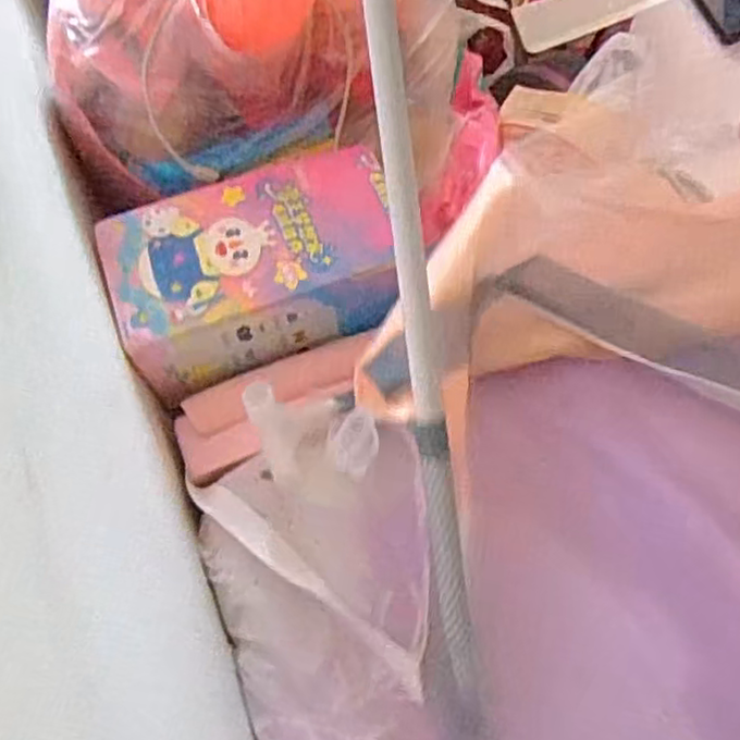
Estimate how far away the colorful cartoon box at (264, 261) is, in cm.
57.0
